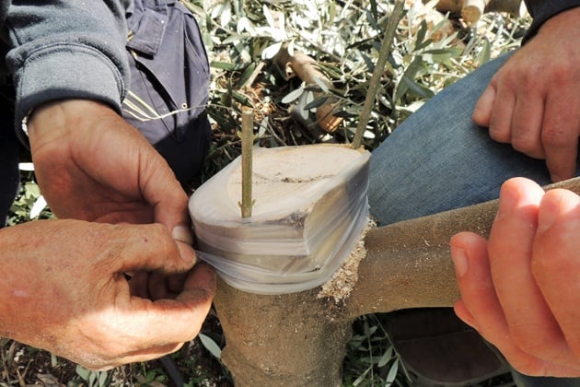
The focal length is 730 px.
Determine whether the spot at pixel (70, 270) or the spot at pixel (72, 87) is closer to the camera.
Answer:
spot at pixel (70, 270)
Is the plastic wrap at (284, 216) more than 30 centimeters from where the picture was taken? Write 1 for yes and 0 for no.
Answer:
1
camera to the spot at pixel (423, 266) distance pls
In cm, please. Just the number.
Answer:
47.6
